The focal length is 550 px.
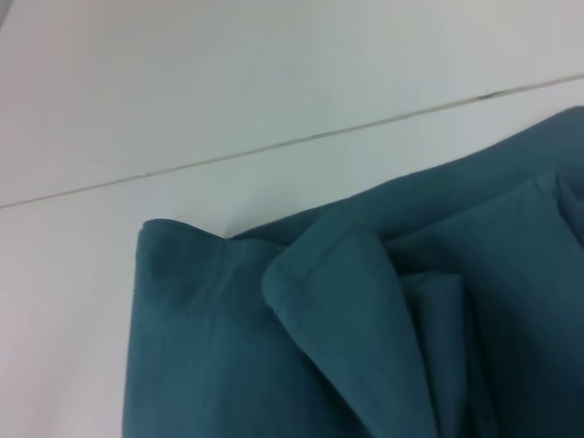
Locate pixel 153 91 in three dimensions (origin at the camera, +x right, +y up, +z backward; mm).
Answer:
(-128, 115, -494)

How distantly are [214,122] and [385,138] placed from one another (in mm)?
153

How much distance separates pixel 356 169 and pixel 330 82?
0.079 metres

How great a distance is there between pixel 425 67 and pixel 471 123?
2.20 inches

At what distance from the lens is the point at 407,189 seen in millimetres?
299

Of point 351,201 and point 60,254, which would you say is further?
point 60,254

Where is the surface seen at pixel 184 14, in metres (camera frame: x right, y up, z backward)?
(-0.106, 0.194, -0.524)

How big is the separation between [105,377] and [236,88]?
0.754 feet

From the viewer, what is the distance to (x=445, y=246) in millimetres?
261

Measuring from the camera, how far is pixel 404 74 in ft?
1.135

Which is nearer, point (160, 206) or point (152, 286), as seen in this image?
point (152, 286)

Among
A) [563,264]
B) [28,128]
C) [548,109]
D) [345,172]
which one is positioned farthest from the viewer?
[28,128]

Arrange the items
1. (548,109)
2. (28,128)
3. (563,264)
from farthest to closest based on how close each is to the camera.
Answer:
(28,128)
(548,109)
(563,264)

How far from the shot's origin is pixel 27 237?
498mm

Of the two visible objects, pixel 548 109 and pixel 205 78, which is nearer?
pixel 548 109

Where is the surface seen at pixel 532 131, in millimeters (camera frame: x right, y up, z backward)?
(115, 44, -275)

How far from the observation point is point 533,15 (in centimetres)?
31.4

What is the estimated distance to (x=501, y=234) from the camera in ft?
0.804

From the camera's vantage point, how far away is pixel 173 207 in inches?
16.08

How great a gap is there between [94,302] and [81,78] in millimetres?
280

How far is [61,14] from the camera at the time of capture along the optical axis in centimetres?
68.4

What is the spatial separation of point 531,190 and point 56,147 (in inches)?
17.96

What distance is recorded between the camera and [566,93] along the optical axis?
0.925 ft
